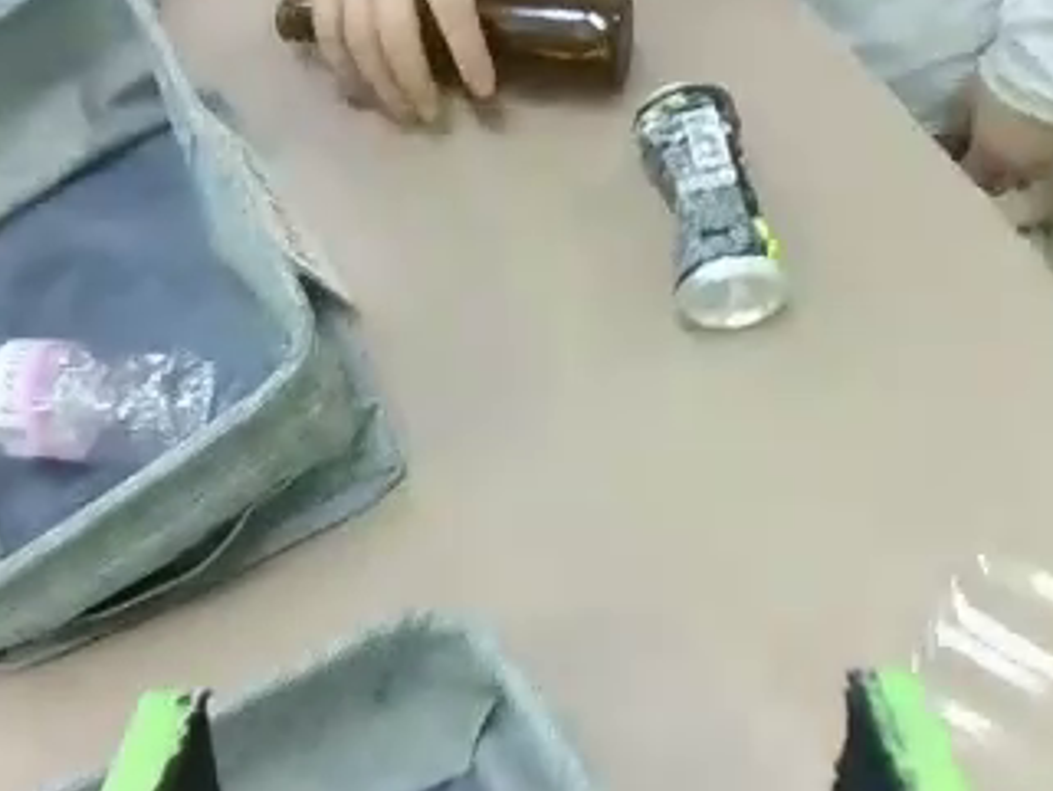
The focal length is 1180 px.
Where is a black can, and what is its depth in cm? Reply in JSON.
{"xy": [726, 264], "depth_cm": 49.7}
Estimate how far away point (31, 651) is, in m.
0.488
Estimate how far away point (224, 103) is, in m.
0.639
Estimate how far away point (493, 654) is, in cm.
38.8
